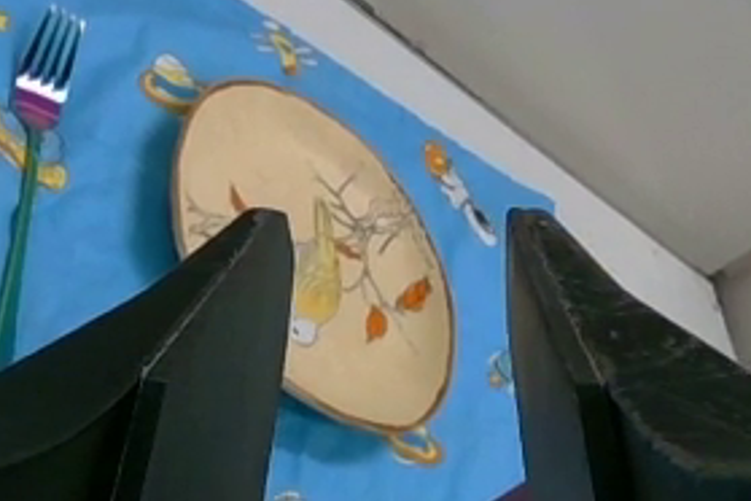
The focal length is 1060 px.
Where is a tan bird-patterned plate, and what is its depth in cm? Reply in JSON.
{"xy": [375, 313], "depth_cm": 57.0}
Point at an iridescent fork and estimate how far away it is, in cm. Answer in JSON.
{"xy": [44, 68], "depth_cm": 47.6}
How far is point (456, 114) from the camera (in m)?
0.824
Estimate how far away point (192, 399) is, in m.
0.092
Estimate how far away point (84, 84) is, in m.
0.495
